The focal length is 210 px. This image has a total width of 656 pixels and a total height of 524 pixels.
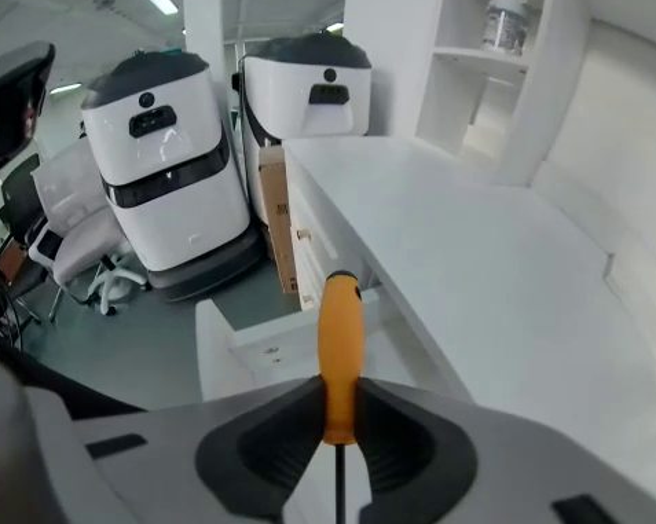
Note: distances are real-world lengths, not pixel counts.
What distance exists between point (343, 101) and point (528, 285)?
0.899 metres

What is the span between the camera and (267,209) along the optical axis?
677mm

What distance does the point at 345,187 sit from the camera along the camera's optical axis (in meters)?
0.291

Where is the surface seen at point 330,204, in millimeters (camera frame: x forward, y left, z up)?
(271, -3, 77)

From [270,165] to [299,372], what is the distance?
0.552 meters

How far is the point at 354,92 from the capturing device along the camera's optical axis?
2.384 ft

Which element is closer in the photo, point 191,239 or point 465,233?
point 465,233

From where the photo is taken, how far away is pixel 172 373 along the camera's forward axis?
0.817 m

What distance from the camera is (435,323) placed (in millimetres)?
149

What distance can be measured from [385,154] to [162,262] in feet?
3.243

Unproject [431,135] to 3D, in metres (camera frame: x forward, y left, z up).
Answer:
(0.530, -0.303, 0.383)

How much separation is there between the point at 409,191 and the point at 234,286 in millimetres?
1110

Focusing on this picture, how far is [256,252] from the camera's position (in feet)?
3.845

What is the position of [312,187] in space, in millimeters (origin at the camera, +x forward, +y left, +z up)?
(329, 25, 121)

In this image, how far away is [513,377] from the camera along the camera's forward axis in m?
0.115

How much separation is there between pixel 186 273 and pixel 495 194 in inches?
47.08

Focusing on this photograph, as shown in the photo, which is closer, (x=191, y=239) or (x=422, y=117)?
(x=422, y=117)

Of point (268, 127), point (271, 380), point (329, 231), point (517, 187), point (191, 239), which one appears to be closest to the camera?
point (271, 380)

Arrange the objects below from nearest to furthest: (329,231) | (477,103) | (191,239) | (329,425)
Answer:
(329,425) < (329,231) < (477,103) < (191,239)

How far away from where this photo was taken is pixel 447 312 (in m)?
0.156

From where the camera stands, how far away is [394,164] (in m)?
0.368

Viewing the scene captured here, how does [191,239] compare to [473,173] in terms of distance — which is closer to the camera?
[473,173]

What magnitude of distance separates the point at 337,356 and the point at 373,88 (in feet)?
4.313
